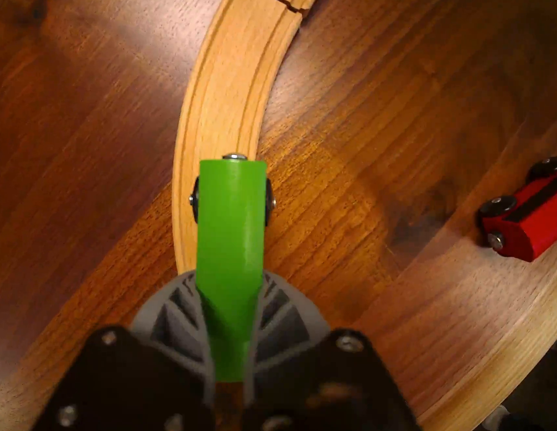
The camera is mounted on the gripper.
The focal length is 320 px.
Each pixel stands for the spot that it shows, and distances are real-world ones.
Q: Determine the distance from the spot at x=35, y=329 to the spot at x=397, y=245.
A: Roughly 215 mm in a straight line.
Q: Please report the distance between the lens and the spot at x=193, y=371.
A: Estimated at 72 mm.
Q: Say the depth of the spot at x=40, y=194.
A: Around 154 mm.
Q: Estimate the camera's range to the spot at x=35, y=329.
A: I'd estimate 163 mm.
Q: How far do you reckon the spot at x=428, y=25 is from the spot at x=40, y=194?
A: 235 mm
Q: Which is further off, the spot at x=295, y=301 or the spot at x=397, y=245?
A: The spot at x=397, y=245 is deeper.
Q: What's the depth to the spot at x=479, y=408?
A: Looks like 197 mm.
